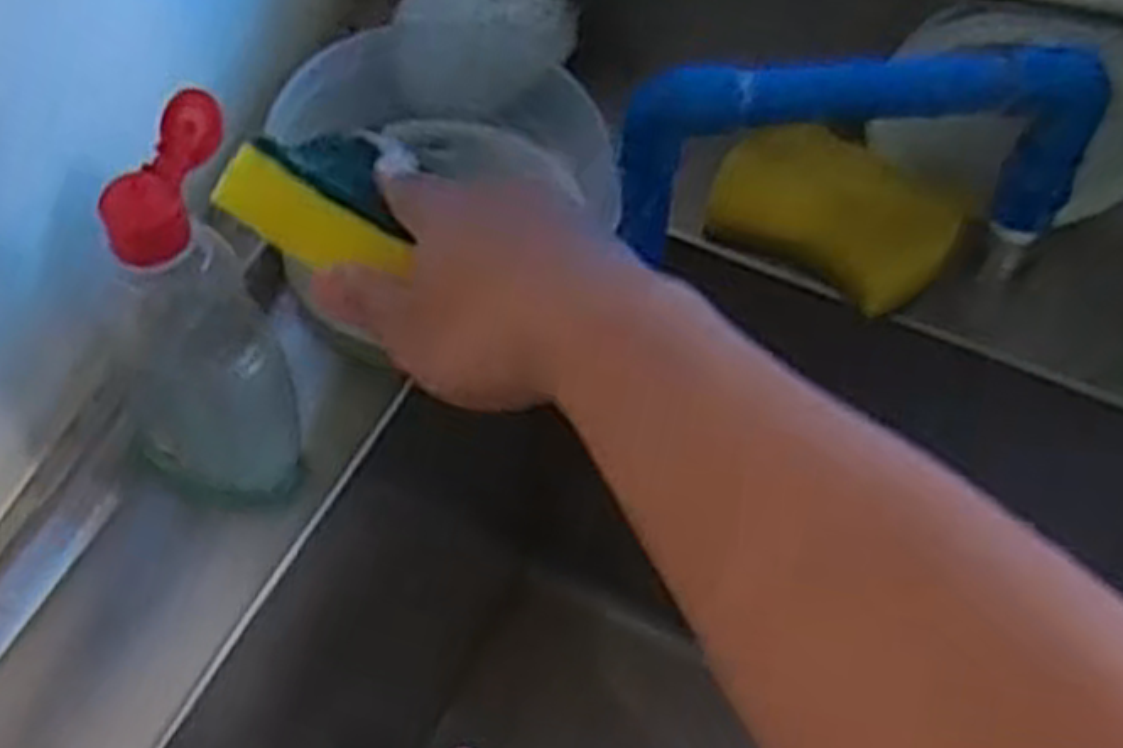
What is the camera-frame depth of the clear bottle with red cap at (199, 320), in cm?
48.8
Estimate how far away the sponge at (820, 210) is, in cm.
58.3
